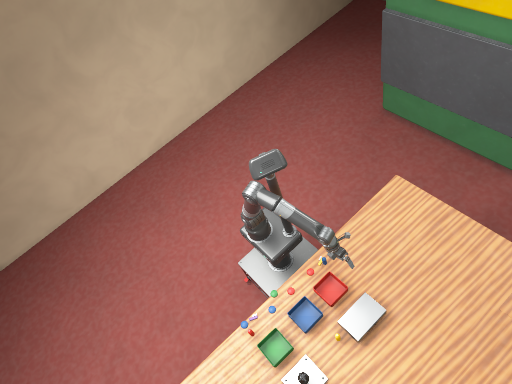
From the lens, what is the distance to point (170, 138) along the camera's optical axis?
4.338 metres

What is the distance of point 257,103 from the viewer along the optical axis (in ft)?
14.284

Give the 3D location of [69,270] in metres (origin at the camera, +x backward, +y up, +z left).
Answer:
(-3.631, -0.762, 1.809)

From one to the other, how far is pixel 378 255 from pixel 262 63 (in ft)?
10.561

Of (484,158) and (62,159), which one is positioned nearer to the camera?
(484,158)

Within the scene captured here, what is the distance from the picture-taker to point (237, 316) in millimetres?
2963

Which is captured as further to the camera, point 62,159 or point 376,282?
point 62,159

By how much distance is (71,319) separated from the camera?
10.876 feet

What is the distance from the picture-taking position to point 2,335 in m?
3.395

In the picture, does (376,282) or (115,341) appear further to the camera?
(115,341)

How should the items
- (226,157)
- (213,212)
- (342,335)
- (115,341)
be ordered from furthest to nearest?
(226,157), (213,212), (115,341), (342,335)

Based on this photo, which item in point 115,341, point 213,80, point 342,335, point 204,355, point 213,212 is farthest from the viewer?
point 213,80

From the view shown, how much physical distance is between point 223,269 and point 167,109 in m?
1.924

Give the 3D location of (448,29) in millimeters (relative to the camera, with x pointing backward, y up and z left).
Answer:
(-2633, 1143, -1354)

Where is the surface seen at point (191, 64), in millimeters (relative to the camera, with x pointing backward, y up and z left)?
(-3992, 1360, 688)

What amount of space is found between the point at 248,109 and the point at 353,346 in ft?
9.966

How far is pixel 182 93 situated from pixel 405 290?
3101 mm

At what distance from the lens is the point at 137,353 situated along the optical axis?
2990 mm

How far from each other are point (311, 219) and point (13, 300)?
329.5cm

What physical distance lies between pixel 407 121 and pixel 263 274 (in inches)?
83.57

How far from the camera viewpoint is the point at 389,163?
11.272 ft

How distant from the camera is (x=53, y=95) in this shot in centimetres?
326.7

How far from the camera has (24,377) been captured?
10.200 feet
